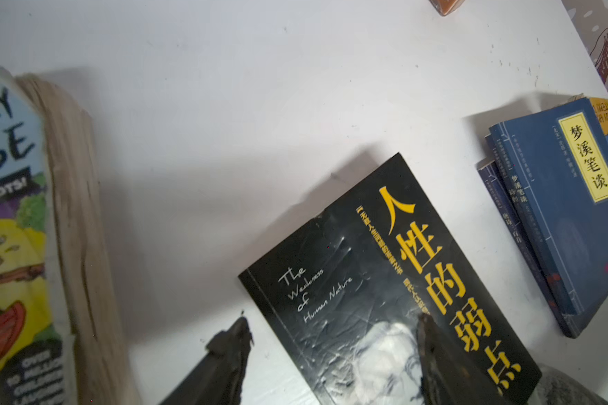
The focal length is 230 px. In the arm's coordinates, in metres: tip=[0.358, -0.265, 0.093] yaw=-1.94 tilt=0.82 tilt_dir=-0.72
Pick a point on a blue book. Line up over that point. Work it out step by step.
Blue book: at (587, 231)
Going straight down, the gripper lands at: (297, 303)
Error right in the image ~ 0.295 m
Error up in the image ~ 0.053 m
Image right, in the arm's axes = (cos(yaw), sin(yaw)) = (cos(-1.94), sin(-1.94)) = (-0.361, -0.933)
Image up, in the arm's axes = (-sin(yaw), cos(yaw)) = (0.933, -0.361)
Move = error right * image right + error up * image up = 0.295 * (-0.361, -0.933) + 0.053 * (0.933, -0.361) = (-0.057, -0.294) m
Goal = tip + move = (0.358, -0.265) + (-0.057, -0.294) = (0.301, -0.559) m
Distance to move = sqrt((-0.057)**2 + (-0.294)**2) = 0.299 m
Lined up already (within 0.02 m)? 0.299 >= 0.02, so no
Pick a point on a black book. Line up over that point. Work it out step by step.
Black book: at (372, 265)
Going straight down, the gripper lands at: (297, 303)
Error right in the image ~ 0.052 m
Error up in the image ~ 0.022 m
Image right, in the arm's axes = (cos(yaw), sin(yaw)) = (cos(-1.94), sin(-1.94)) = (-0.361, -0.933)
Image up, in the arm's axes = (-sin(yaw), cos(yaw)) = (0.933, -0.361)
Move = error right * image right + error up * image up = 0.052 * (-0.361, -0.933) + 0.022 * (0.933, -0.361) = (0.002, -0.056) m
Goal = tip + move = (0.358, -0.265) + (0.002, -0.056) = (0.360, -0.321) m
Distance to move = sqrt(0.002**2 + (-0.056)**2) = 0.056 m
Lined up already (within 0.02 m)? 0.056 >= 0.02, so no
